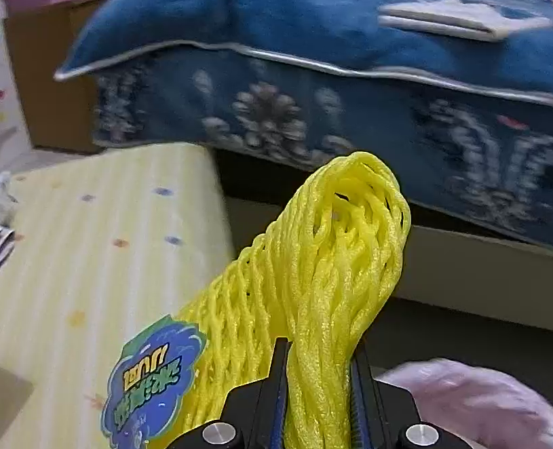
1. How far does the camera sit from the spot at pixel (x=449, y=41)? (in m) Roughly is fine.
about 0.40 m
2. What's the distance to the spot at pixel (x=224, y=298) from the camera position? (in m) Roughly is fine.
about 0.14 m
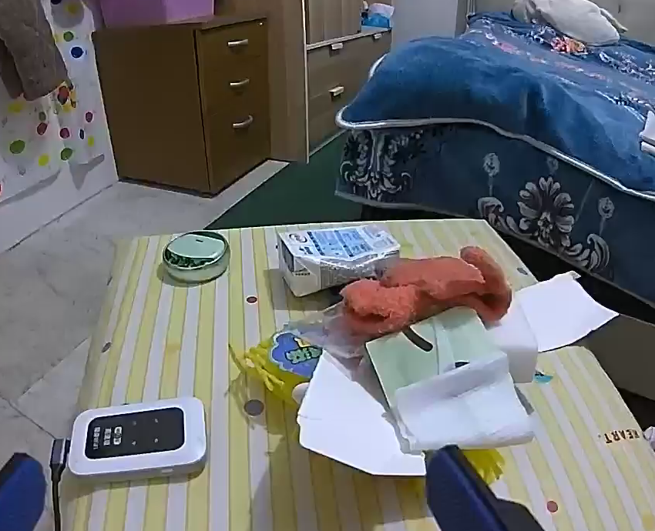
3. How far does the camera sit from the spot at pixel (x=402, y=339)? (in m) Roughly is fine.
about 0.30 m
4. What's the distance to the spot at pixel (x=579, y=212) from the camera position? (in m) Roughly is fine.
about 0.64 m
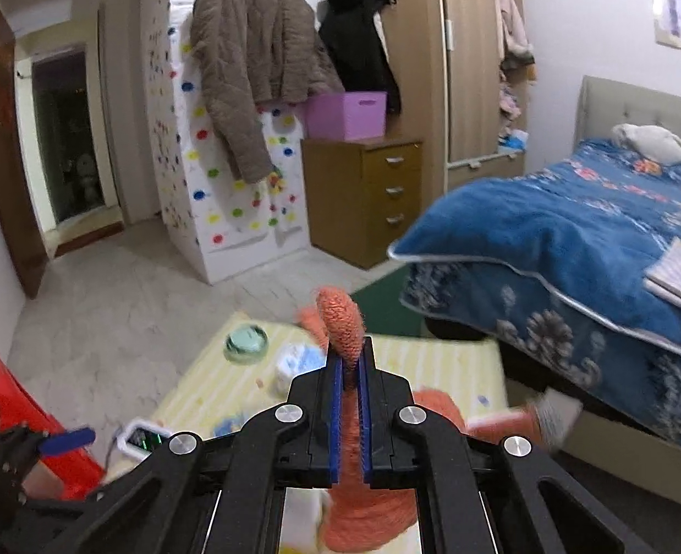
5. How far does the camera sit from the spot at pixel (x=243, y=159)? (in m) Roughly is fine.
about 1.29 m
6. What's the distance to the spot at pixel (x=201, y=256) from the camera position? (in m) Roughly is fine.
about 1.53 m
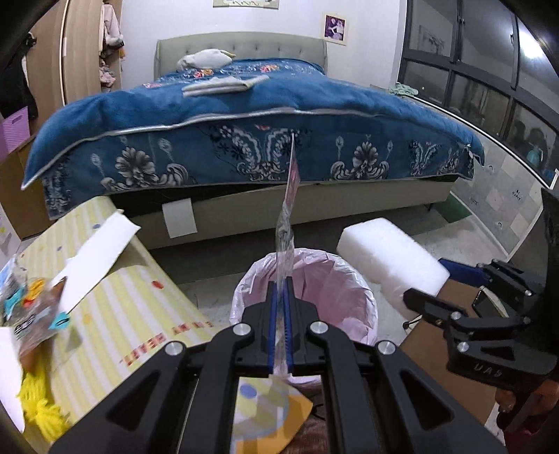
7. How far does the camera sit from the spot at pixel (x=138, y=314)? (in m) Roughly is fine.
about 0.17 m
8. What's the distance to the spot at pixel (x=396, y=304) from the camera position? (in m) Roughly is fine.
about 0.15 m
